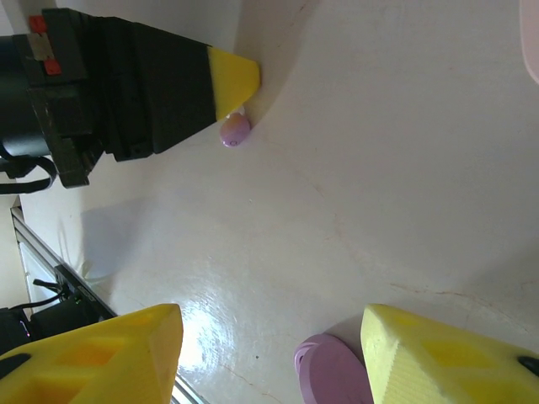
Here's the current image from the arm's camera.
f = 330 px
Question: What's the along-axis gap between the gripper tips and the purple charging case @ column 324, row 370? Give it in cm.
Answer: 4.7 centimeters

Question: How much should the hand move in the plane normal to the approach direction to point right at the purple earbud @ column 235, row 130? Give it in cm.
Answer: left 2.2 centimeters and up 2.2 centimeters

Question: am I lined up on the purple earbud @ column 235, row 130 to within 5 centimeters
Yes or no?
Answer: yes

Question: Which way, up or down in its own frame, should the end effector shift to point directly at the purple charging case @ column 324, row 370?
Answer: down

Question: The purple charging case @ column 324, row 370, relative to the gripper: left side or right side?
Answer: right

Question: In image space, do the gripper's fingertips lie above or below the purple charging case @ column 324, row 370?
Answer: above

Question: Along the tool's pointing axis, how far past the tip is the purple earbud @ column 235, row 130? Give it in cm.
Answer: 12.8 centimeters

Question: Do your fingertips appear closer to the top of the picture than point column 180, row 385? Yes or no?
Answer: yes

